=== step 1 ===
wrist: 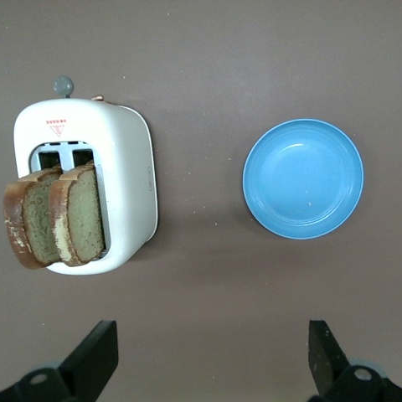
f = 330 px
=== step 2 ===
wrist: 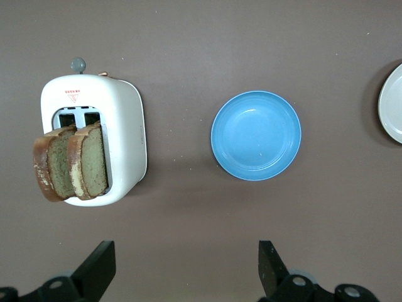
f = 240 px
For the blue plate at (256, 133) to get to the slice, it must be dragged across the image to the left.
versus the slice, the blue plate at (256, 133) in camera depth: farther
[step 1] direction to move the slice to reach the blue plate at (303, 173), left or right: right
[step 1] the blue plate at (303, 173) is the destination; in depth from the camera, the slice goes farther
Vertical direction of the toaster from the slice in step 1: up
